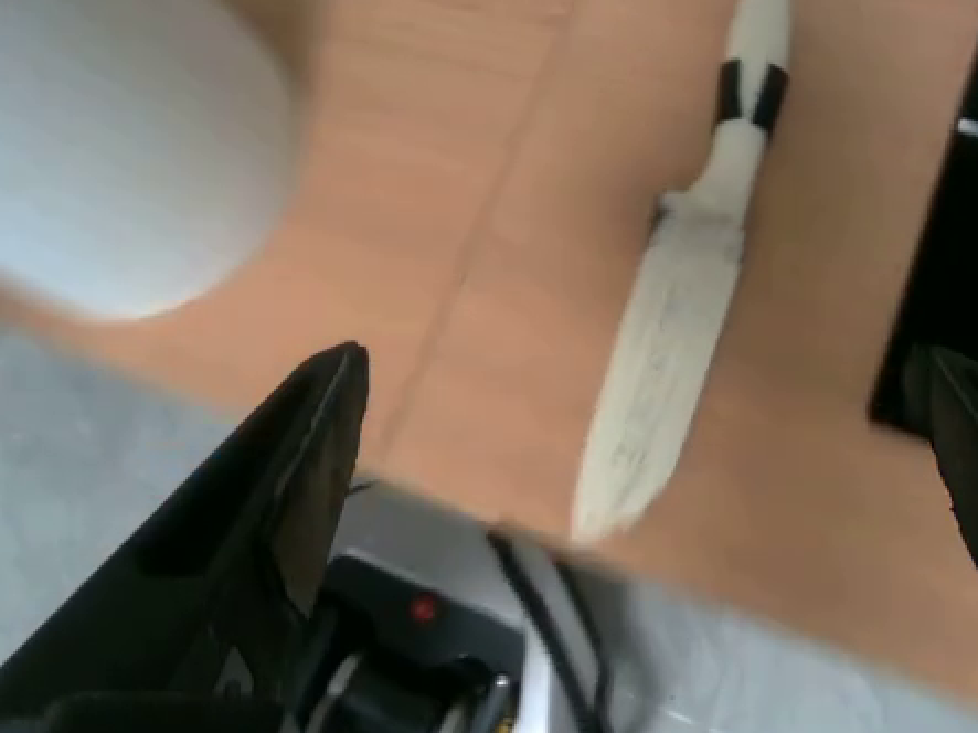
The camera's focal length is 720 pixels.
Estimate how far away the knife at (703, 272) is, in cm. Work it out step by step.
Real size ≈ 4.3 cm
Endpoints: (644, 253), (737, 283)
Size in the image = sqrt((737 - 644)^2 + (283 - 253)^2) = 98 px
Depth = focal length * real size / size in the image = 720 * 4.3 / 98 = 31.6 cm
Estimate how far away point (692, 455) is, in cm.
30.5
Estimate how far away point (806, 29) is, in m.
0.342
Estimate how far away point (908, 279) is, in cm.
31.1
